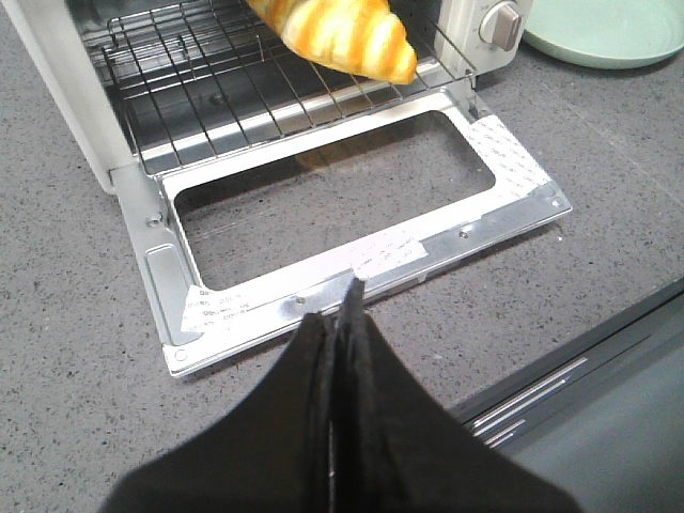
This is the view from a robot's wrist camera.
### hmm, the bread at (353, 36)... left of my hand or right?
Should be right.

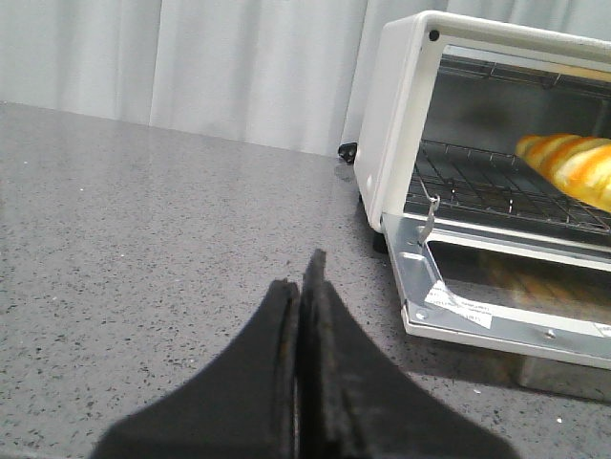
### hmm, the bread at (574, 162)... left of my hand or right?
Should be right.

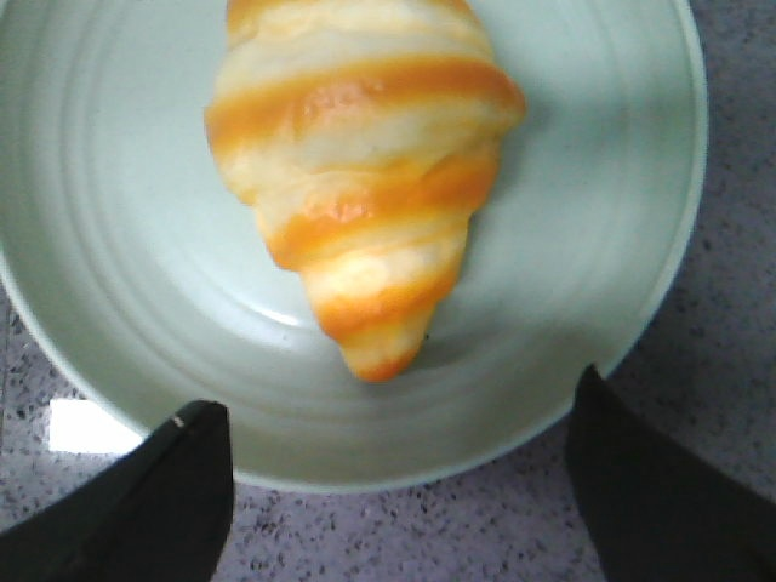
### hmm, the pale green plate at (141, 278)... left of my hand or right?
Should be left.

